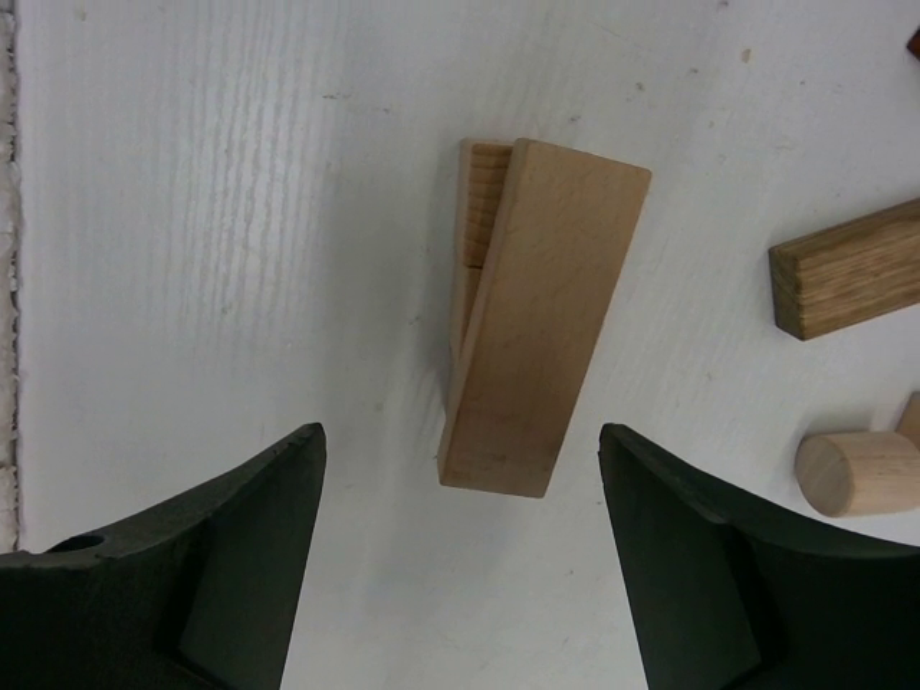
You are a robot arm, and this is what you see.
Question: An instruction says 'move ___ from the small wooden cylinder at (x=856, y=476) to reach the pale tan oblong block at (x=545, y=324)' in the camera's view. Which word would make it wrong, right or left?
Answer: Right

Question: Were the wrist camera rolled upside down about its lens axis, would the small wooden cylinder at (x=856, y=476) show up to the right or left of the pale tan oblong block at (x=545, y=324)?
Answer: Left

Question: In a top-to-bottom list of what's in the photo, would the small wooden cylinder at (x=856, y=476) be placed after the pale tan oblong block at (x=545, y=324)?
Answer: Yes

